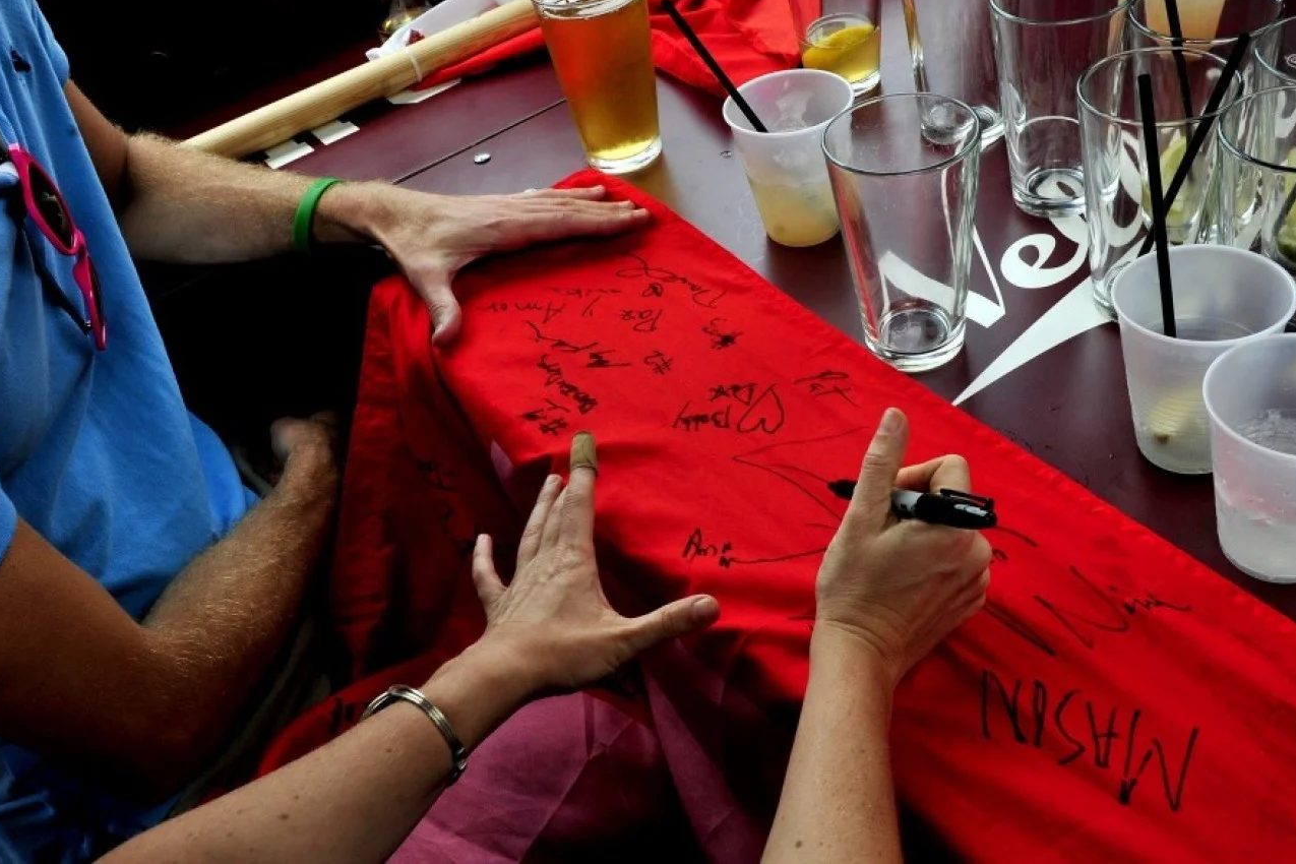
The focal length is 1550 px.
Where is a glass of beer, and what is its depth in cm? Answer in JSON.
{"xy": [602, 56], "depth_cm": 100.4}
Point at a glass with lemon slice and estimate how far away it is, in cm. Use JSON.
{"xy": [1130, 157], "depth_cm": 78.6}
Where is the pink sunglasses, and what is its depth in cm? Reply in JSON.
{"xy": [61, 237], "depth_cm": 95.1}
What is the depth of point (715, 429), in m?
0.796
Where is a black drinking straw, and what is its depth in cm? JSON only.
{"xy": [1156, 202], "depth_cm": 71.0}
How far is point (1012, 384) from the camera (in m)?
0.795
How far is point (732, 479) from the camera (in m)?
0.766
